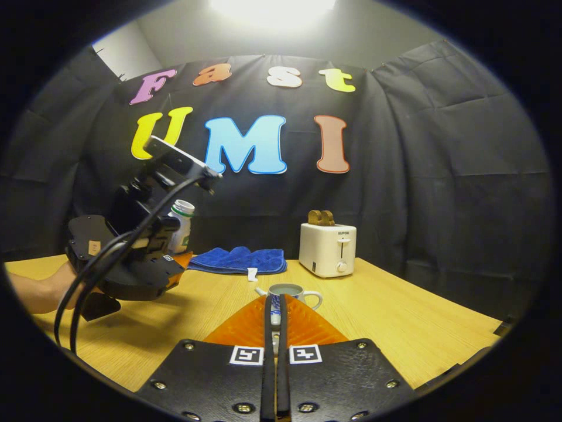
**Question:** Does the blue cloth @ (238, 260) fall at a range of less than 90 centimeters from the camera?
(1) No (2) Yes
**Answer:** (2) Yes

**Question:** When you look at this photo, can you tell me which of the two, the toaster @ (327, 249) or the spot at (398, 112), is positioned farther away from the camera that took it?
(1) the spot at (398, 112) (2) the toaster @ (327, 249)
**Answer:** (1) the spot at (398, 112)

**Question:** Guess how far the spot at (242, 225) is from the lens.
(1) 115 centimeters (2) 47 centimeters (3) 73 centimeters
**Answer:** (3) 73 centimeters

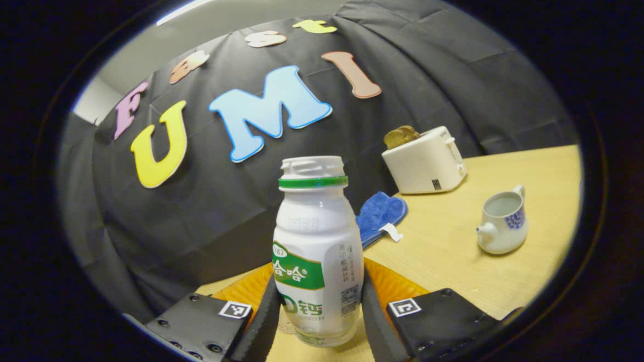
**Question:** Does the uncapped bottle @ (317, 247) fall at a range of less than 5.4 centimeters from the camera?
(1) Yes (2) No
**Answer:** (2) No

**Question:** When you look at this photo, can you tell me which of the two, the spot at (248, 183) or the counter @ (449, 258), is positioned farther away from the camera that took it?
(1) the counter @ (449, 258) (2) the spot at (248, 183)
**Answer:** (2) the spot at (248, 183)

**Question:** Guess how far the spot at (197, 280) is from the lens.
(1) 11 centimeters (2) 49 centimeters (3) 18 centimeters (4) 30 centimeters
**Answer:** (2) 49 centimeters

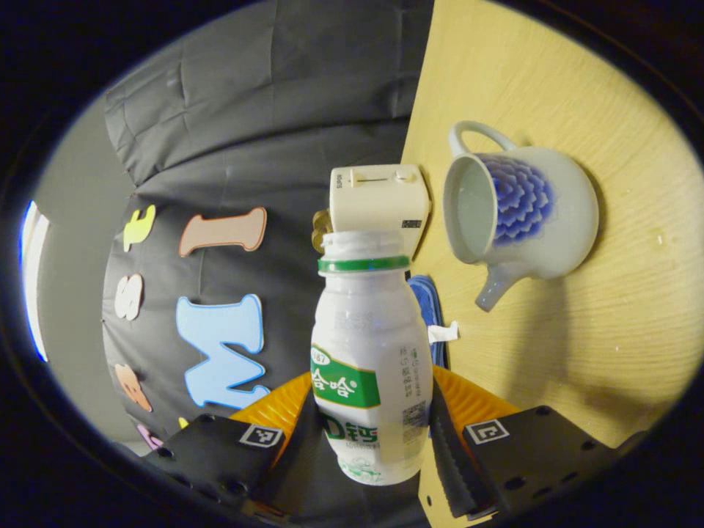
**Question:** Does the spot at (383, 177) fall at a range of less than 20 centimeters from the camera?
(1) No (2) Yes
**Answer:** (1) No

**Question:** When you look at this photo, can you tell me which of the two, the spot at (379, 402) or the spot at (232, 408), is positioned farther away from the camera that took it?
(1) the spot at (232, 408) (2) the spot at (379, 402)
**Answer:** (1) the spot at (232, 408)

**Question:** Guess how far the spot at (394, 283) is from the lens.
(1) 3 centimeters (2) 9 centimeters (3) 6 centimeters
**Answer:** (2) 9 centimeters

